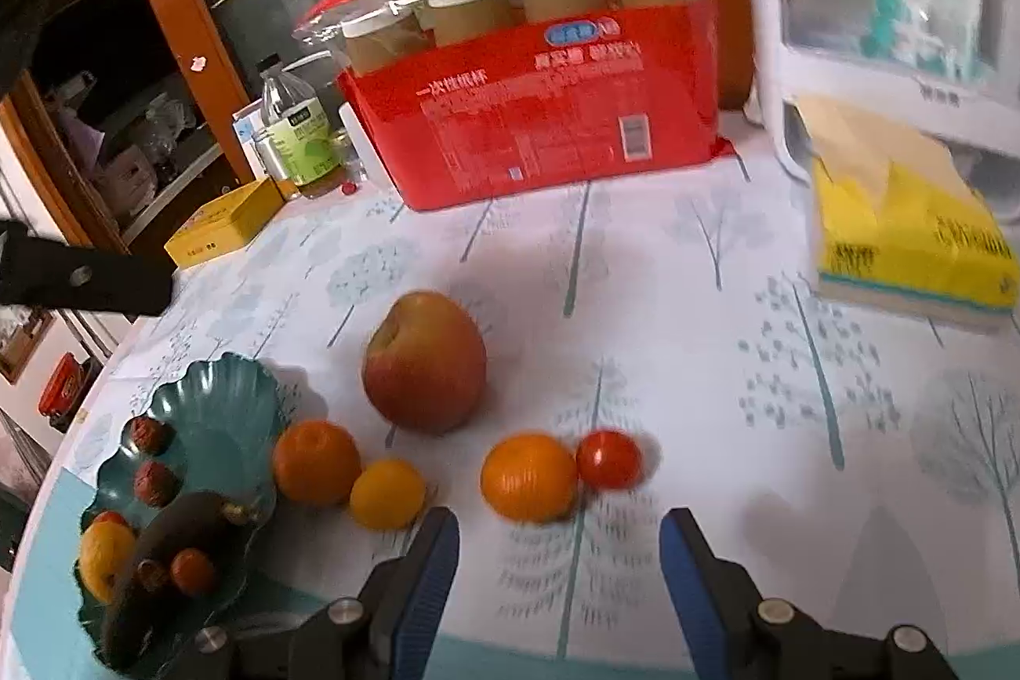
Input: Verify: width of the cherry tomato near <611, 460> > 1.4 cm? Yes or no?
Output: Yes
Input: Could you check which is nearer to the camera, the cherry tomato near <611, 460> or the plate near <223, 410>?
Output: The cherry tomato
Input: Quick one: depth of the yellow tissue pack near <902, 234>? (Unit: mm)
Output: About 194 mm
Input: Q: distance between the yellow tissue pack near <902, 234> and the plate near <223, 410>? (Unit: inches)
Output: About 17.3 in
